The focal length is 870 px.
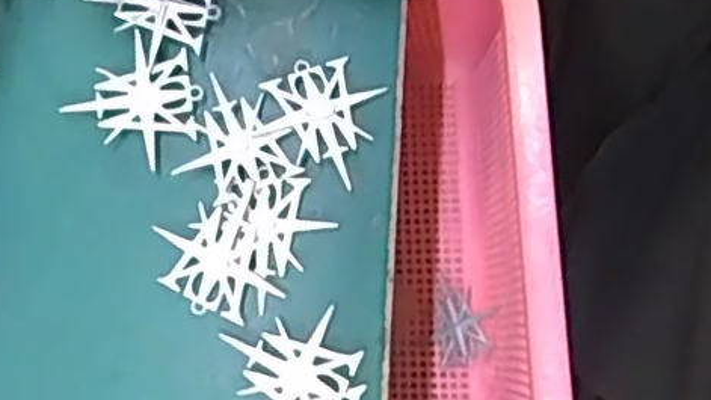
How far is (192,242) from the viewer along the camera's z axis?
0.844 feet

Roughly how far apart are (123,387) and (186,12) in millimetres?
114

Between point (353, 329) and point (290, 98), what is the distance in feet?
0.234

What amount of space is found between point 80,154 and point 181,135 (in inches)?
1.24

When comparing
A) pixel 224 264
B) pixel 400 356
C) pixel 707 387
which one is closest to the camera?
pixel 707 387

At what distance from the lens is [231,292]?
10.09 inches

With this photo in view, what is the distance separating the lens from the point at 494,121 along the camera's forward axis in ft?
1.314

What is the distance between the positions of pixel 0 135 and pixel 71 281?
50mm

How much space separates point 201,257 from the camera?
0.256m

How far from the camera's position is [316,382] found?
25.3 centimetres

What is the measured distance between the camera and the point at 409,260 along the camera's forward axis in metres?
0.411

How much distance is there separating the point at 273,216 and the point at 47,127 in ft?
0.246

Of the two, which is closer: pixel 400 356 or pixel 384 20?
pixel 384 20

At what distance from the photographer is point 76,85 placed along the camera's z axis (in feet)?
0.854

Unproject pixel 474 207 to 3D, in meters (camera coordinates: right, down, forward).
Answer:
(0.054, 0.003, 0.402)

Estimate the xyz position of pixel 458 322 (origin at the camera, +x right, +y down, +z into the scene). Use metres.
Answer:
(0.045, 0.053, 0.389)

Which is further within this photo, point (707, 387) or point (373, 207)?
point (373, 207)

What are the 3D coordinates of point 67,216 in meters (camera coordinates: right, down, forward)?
(-0.088, 0.005, 0.264)

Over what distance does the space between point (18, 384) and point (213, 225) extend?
7.6cm

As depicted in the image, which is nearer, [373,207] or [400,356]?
[373,207]

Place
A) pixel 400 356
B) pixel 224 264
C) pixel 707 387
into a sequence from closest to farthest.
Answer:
pixel 707 387 < pixel 224 264 < pixel 400 356

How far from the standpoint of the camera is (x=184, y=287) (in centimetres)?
26.0

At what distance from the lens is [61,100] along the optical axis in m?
0.261
